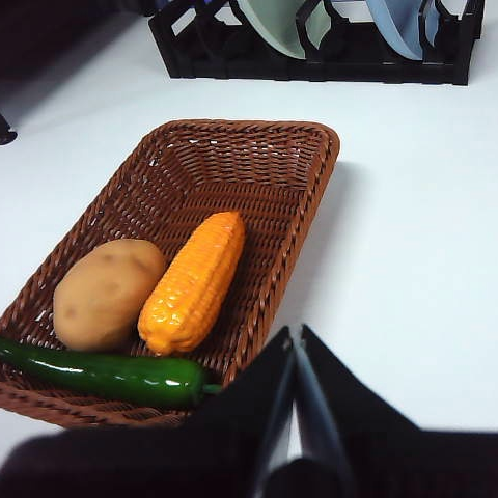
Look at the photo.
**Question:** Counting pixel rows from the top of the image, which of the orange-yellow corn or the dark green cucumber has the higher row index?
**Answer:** The dark green cucumber

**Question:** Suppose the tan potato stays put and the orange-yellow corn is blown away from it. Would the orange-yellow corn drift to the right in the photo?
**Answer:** Yes

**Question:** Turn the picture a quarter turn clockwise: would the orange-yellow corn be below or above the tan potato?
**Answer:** Below

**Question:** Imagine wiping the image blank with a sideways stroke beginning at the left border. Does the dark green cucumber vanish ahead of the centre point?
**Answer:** Yes

